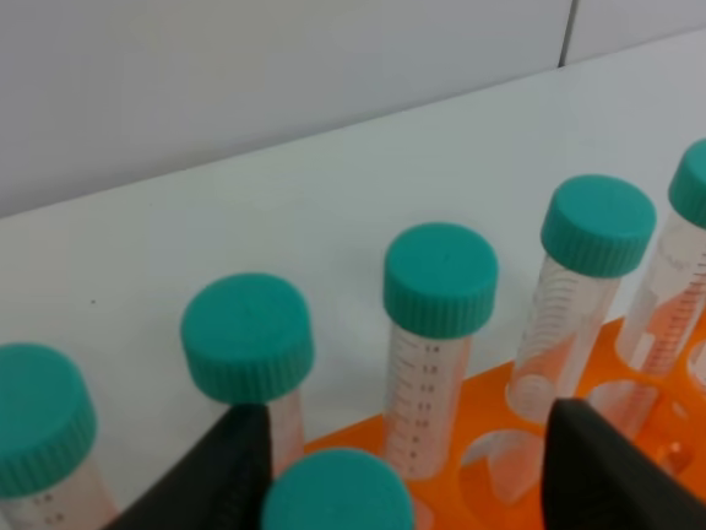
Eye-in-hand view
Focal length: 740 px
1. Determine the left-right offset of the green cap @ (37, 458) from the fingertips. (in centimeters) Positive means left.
6.2
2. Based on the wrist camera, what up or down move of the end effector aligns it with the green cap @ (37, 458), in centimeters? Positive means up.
-0.2
